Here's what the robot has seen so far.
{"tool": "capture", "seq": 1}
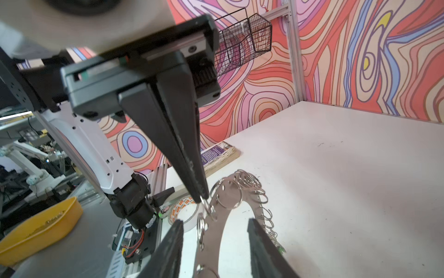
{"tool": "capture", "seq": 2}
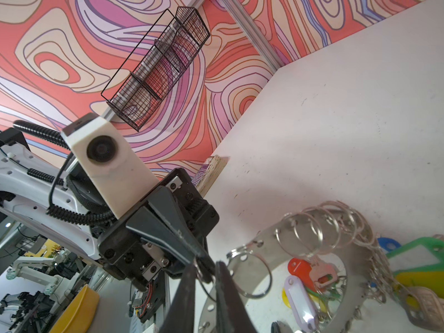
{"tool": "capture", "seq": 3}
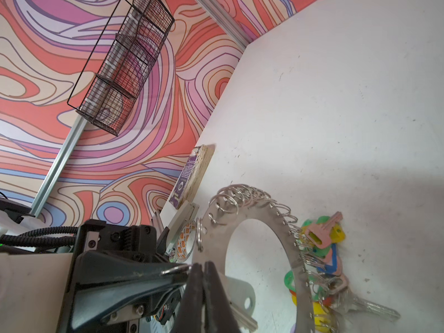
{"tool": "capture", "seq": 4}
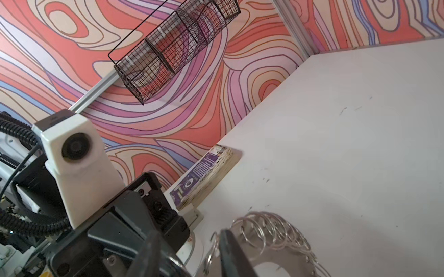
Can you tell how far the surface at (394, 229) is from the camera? About 30.1 centimetres.
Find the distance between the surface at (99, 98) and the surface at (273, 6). About 64.1 centimetres.
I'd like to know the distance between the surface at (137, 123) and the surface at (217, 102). About 27.8 centimetres.
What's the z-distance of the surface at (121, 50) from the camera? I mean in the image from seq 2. About 59.4 centimetres.
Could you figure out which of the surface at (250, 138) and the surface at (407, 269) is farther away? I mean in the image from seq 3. The surface at (250, 138).
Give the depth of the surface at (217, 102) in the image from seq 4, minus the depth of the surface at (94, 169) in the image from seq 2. 64.4 centimetres.
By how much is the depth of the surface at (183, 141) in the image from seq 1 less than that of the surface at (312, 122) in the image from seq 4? 43.2 centimetres.
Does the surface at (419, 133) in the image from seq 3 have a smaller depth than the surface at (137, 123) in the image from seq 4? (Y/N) Y.
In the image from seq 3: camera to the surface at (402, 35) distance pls About 28.3 centimetres.
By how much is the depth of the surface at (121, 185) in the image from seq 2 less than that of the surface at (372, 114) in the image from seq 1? 32.1 centimetres.
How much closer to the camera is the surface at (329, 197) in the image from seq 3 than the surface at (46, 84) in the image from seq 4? 33.5 centimetres.
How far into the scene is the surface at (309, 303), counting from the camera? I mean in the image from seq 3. About 18.6 centimetres.
